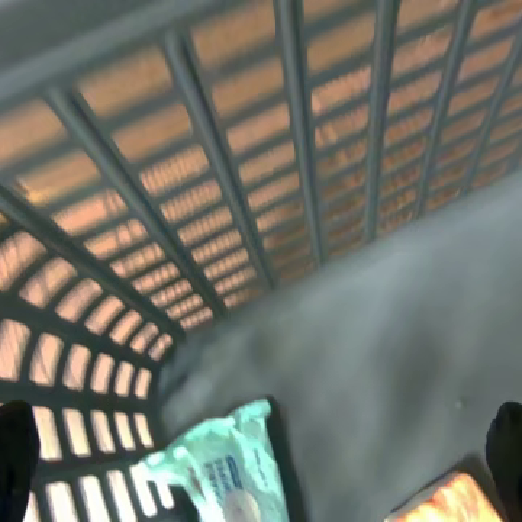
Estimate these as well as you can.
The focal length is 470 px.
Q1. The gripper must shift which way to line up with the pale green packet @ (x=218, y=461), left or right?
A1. The pale green packet @ (x=218, y=461)? left.

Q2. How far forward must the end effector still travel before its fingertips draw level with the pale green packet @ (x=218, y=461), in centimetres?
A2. I'd say 11.3 centimetres.

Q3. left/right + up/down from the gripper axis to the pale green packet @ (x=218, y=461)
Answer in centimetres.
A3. Move the gripper 2.4 centimetres left and 14.0 centimetres down.

